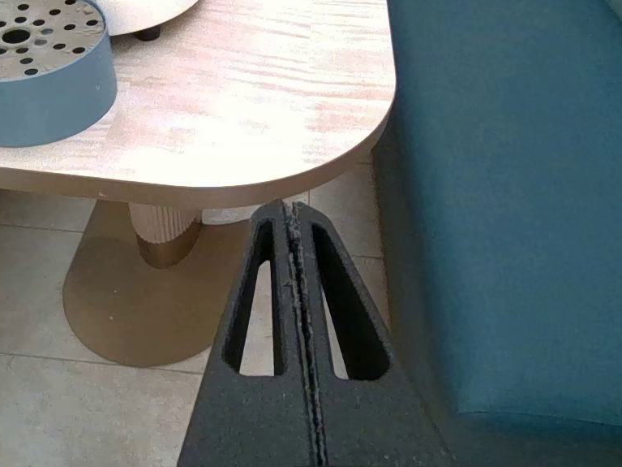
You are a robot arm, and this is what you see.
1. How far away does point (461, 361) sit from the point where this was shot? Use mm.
594
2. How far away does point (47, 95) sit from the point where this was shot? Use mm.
297
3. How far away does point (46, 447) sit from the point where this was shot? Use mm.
838
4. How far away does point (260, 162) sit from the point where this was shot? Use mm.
319
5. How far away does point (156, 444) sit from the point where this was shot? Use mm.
870
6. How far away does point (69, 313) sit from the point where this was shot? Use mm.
1023
